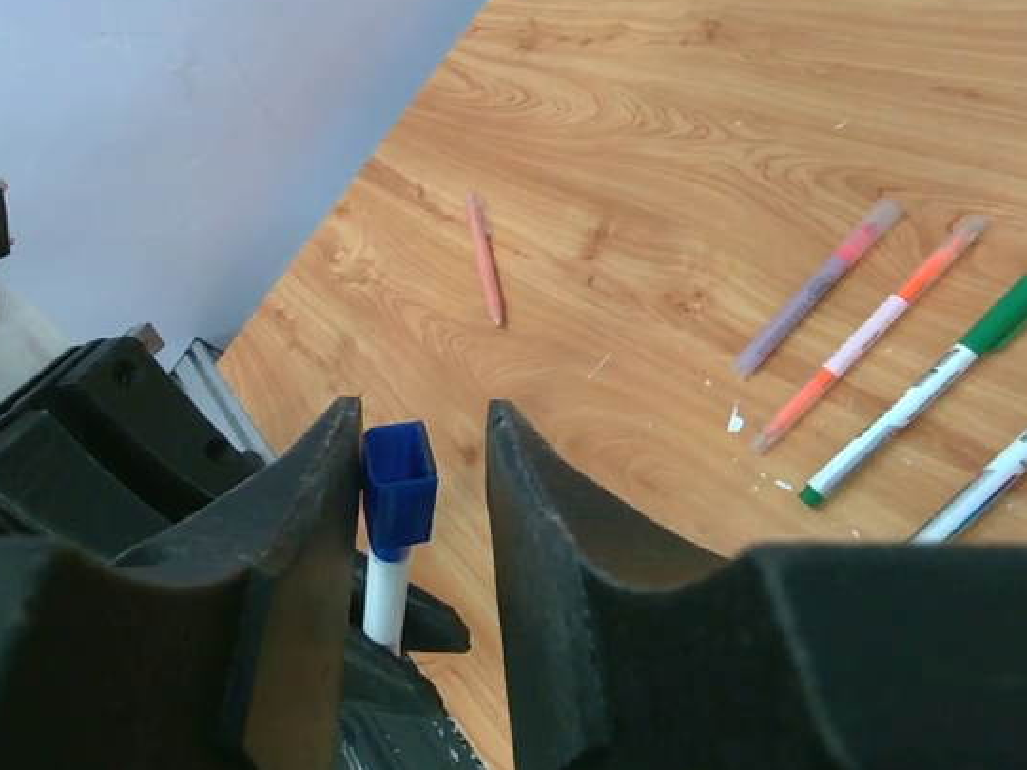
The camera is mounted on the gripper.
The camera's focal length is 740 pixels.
Depth reading at the dark blue pen cap, in inches? Just the number. -> 5.1
Looking at the picture, what's the actual width of the dark blue pen cap, in inches? Just the number. -> 0.5
How far apart are the dark blue pen cap at (400, 491) and the thick pink pen at (476, 206) in real space, point to point, in inches? Just the number. -> 19.5
